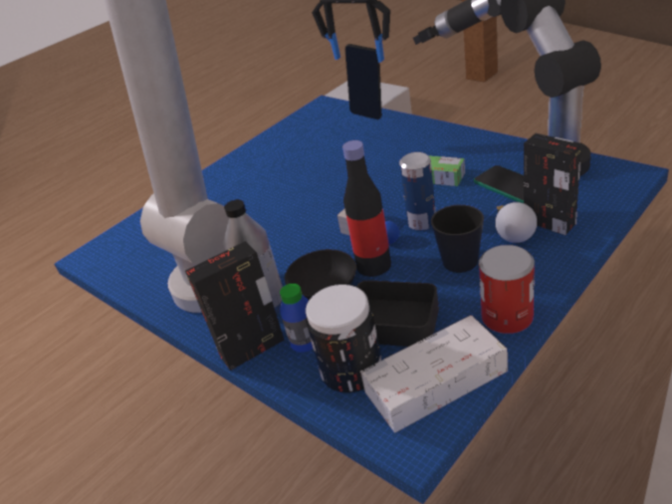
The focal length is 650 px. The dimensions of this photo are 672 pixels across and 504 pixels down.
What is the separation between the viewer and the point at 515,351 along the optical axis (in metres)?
0.895

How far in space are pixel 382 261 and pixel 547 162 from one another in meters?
0.305

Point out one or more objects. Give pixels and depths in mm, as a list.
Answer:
- ball (516, 222): 1038 mm
- bottle (295, 317): 925 mm
- box (434, 373): 832 mm

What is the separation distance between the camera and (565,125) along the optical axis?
1151 millimetres

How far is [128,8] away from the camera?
33.17 inches

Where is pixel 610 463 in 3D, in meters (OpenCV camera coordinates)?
(0.638, 0.491, 1.481)

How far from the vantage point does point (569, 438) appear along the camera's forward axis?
5.089 feet

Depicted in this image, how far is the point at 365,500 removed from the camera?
4.990 feet

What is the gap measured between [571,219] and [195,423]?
119.3cm

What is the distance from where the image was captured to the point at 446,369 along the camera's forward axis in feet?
2.735

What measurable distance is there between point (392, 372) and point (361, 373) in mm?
42

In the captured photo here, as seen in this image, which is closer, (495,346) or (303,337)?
(495,346)

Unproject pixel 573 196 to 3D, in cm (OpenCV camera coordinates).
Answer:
(38.8, -9.0, 104.6)

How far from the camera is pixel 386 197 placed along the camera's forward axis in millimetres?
1259

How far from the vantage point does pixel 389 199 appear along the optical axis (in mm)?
1251

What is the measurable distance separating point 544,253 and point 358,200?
1.050 feet

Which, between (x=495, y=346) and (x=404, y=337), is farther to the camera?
(x=404, y=337)
